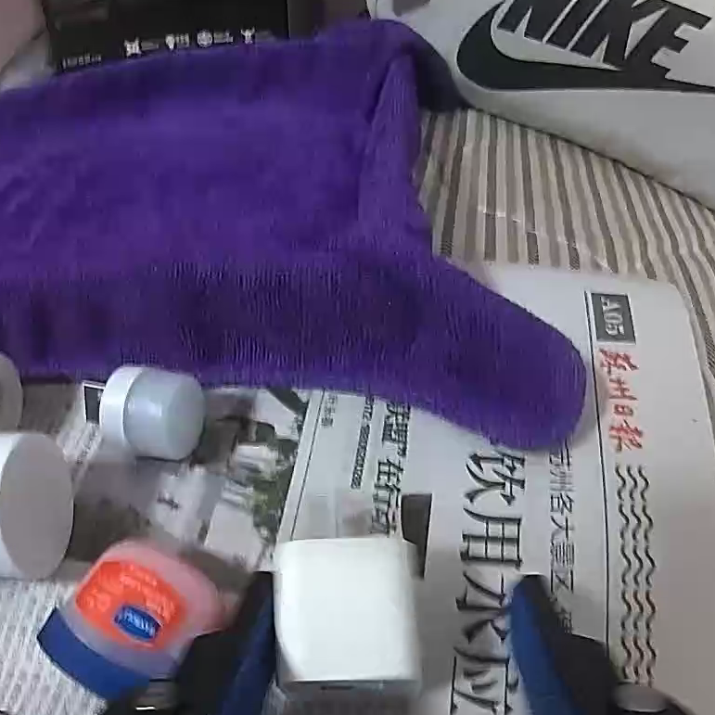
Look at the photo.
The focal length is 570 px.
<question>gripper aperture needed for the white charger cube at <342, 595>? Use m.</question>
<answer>0.026 meters wide.</answer>
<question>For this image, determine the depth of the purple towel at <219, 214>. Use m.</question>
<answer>0.202 meters, roughly.</answer>
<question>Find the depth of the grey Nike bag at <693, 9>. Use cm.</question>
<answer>16.5 centimeters, roughly.</answer>
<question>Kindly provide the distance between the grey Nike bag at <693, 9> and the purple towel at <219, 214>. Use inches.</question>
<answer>Straight line: 8.6 inches.</answer>
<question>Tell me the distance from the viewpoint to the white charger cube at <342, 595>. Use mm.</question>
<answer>104 millimeters, roughly.</answer>
